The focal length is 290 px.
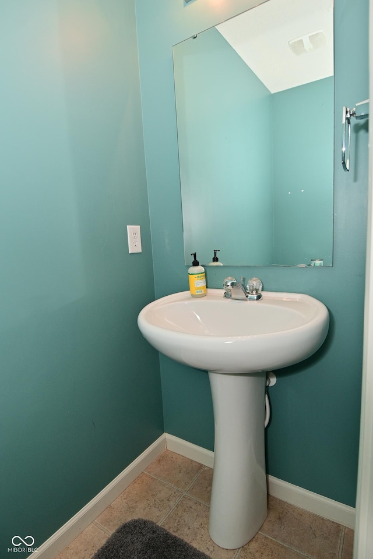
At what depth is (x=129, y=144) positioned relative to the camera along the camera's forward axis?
123 centimetres

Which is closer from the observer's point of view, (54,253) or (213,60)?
(54,253)

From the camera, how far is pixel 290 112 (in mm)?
1005

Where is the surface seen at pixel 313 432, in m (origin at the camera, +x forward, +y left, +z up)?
(1.09, -0.48, -0.58)

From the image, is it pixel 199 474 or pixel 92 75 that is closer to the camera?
pixel 92 75

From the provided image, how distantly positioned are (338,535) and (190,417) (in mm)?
690

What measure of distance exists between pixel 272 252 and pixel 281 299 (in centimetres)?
18

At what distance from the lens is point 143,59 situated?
4.10 ft

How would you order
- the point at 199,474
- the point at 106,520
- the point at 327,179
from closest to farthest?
the point at 327,179 < the point at 106,520 < the point at 199,474

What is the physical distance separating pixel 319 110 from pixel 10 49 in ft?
3.12

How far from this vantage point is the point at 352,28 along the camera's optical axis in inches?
33.2

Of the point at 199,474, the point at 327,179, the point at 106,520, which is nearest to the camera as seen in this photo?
the point at 327,179

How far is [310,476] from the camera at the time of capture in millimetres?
1118

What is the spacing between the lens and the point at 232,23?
3.44ft

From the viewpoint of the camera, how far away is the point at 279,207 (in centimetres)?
107

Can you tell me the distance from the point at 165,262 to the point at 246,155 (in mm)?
573

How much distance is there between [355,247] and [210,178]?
0.63m

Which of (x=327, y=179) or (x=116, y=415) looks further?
(x=116, y=415)

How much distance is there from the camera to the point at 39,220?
92 centimetres

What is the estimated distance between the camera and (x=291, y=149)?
102cm

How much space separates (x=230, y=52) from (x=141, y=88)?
1.32 feet

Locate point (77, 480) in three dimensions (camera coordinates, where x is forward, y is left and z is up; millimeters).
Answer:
(1079, 408, -756)

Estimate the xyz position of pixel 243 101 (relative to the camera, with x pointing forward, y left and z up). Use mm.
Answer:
(1166, -230, 722)
